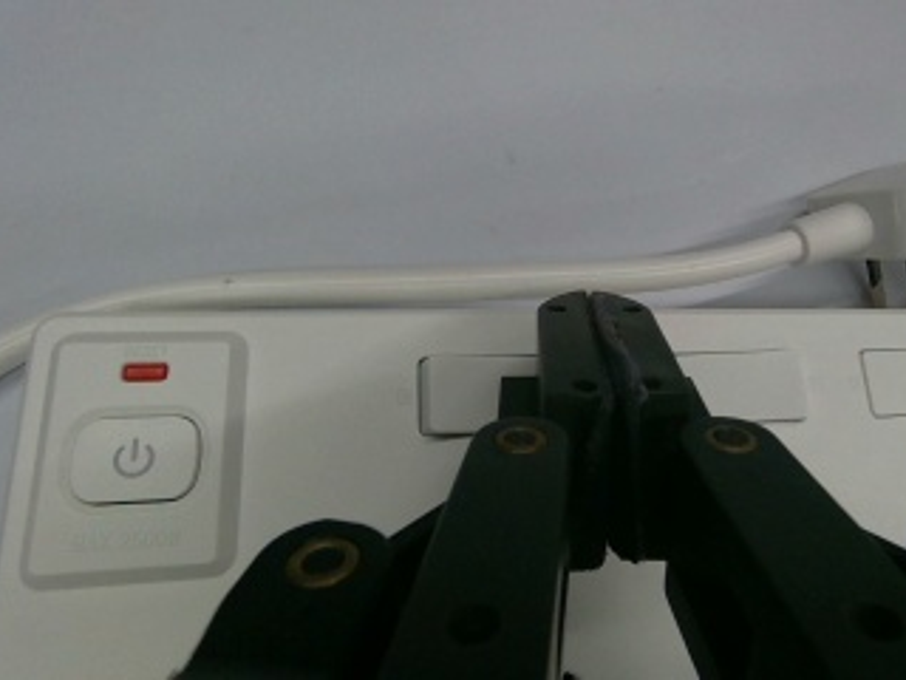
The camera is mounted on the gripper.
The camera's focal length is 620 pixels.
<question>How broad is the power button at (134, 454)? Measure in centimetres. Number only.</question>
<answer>1.3</answer>
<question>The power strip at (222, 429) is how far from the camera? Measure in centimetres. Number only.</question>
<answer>10.0</answer>
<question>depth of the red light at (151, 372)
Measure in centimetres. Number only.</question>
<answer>9.9</answer>
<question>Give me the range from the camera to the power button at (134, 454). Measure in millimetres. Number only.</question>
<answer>95</answer>
